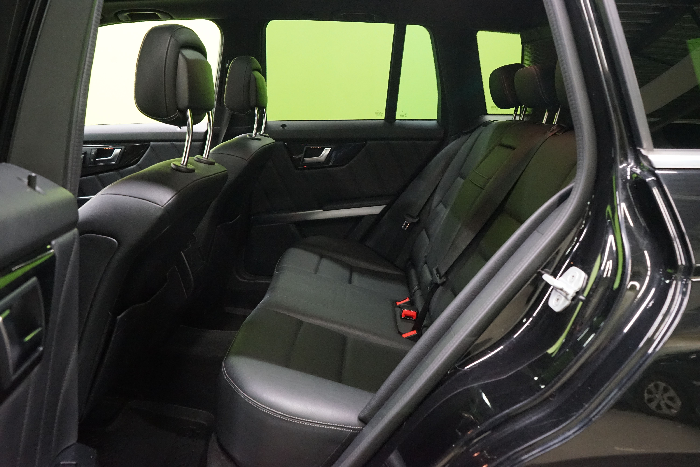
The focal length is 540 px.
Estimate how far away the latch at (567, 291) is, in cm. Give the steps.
Edges: (546, 281), (584, 272)
True size ~ 6.1 cm
Apparent size = sqrt((584 - 546)**2 + (281 - 272)**2) = 39 px
Depth = focal length * true size / apparent size = 540 * 6.1 / 39 = 84.5 cm
